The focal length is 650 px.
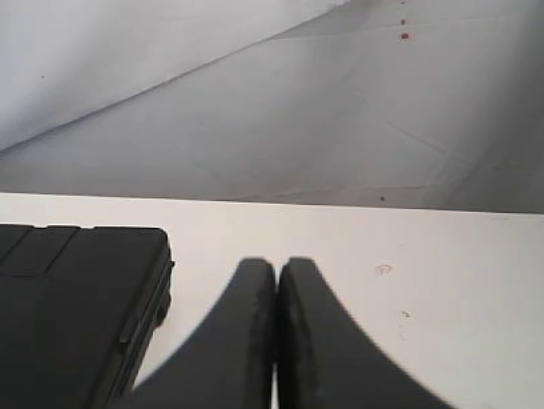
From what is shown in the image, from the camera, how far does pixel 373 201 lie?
3.292 ft

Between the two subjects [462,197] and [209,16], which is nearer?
[209,16]

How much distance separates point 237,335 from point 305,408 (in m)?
0.019

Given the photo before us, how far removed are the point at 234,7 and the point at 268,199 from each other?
0.294m

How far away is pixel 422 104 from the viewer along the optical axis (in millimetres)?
940

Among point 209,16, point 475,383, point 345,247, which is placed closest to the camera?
point 475,383

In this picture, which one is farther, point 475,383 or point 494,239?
point 494,239

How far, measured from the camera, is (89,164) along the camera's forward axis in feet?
3.304

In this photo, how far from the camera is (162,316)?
0.515 metres

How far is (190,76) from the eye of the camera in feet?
3.081

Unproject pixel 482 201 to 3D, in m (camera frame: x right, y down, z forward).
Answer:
(0.316, -0.005, 0.995)

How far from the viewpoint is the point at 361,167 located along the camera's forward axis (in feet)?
3.223

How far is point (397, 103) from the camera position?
0.941 metres

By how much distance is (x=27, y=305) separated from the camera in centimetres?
43.4

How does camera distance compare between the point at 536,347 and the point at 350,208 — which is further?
the point at 350,208

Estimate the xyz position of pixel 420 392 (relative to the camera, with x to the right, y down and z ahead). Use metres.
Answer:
(0.017, 0.021, 0.075)

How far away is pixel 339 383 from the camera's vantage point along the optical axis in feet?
0.251

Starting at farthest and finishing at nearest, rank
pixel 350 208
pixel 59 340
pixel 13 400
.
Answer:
pixel 350 208 → pixel 59 340 → pixel 13 400

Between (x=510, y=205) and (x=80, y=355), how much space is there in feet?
2.529

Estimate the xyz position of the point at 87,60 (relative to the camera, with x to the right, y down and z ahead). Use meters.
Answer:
(-0.267, -0.207, 0.934)

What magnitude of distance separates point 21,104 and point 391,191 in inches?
22.30

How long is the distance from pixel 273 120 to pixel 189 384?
2.943 ft

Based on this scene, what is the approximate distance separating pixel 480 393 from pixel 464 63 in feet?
1.900
